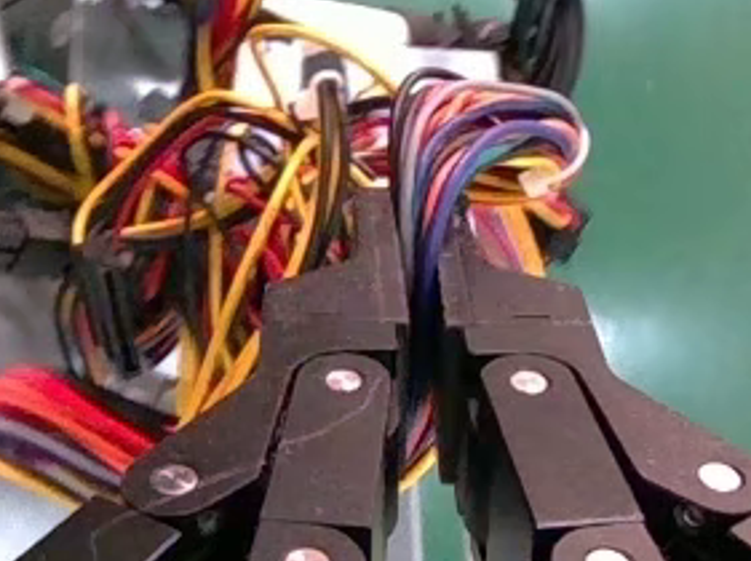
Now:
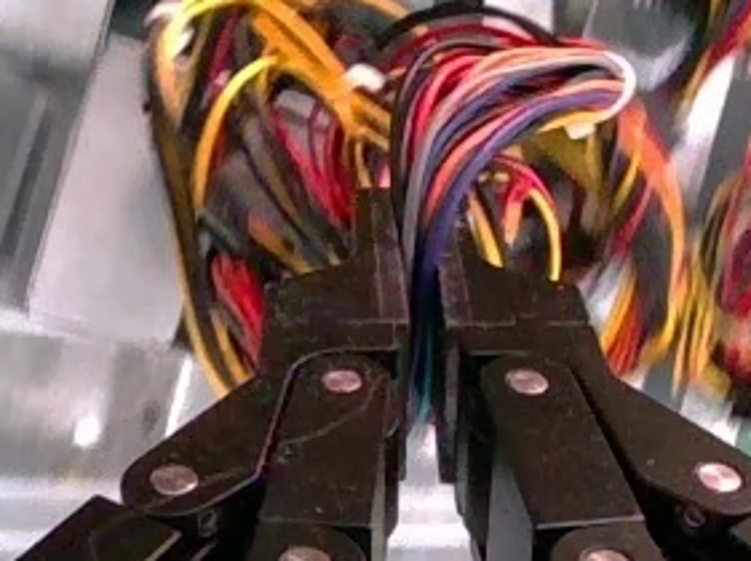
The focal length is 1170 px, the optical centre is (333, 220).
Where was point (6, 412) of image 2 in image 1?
out of view
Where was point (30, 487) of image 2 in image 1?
out of view
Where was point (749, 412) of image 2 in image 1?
hidden
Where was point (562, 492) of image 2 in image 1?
on the gripper
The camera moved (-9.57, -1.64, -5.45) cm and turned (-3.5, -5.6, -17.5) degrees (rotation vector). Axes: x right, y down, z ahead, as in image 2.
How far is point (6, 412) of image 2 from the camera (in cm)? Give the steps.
Match in image 1: out of view, so can't triangulate
Depth by eye ~ 42.9 cm
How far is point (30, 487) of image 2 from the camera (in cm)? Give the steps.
Match in image 1: out of view, so can't triangulate
Depth by eye ~ 44.3 cm
